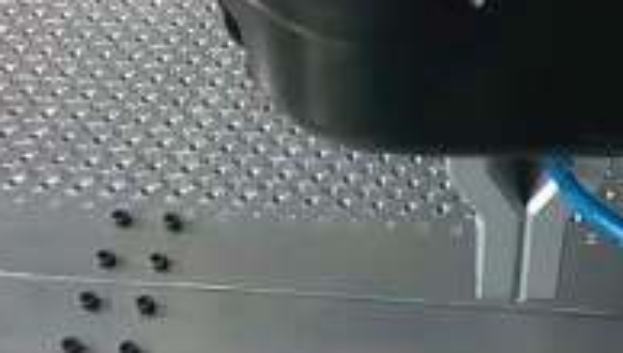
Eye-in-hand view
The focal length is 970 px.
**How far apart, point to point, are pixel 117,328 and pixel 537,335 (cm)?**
22.7

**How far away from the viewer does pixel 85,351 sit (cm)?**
53.4

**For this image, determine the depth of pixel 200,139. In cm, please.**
64.0

